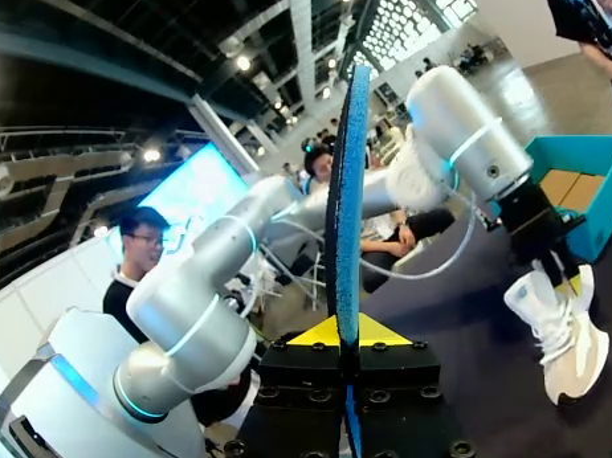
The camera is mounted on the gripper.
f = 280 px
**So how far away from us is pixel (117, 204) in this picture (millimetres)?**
Somewhere near 5874 millimetres.

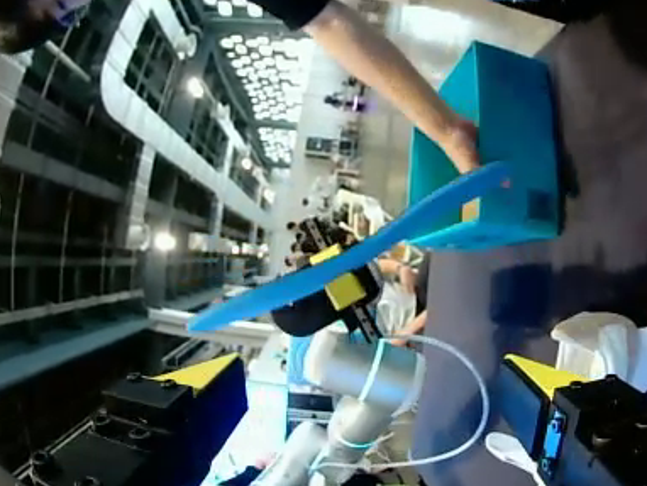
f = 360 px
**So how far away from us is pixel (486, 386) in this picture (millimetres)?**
Somewhere near 594 millimetres.

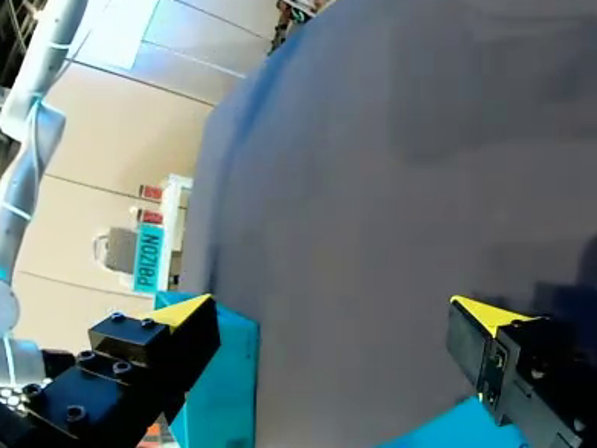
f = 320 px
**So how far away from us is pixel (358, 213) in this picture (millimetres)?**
Somewhere near 406 millimetres.

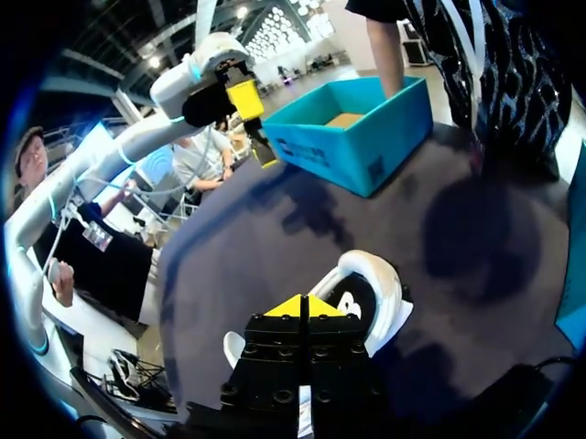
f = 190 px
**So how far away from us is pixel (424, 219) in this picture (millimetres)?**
Somewhere near 259 millimetres.

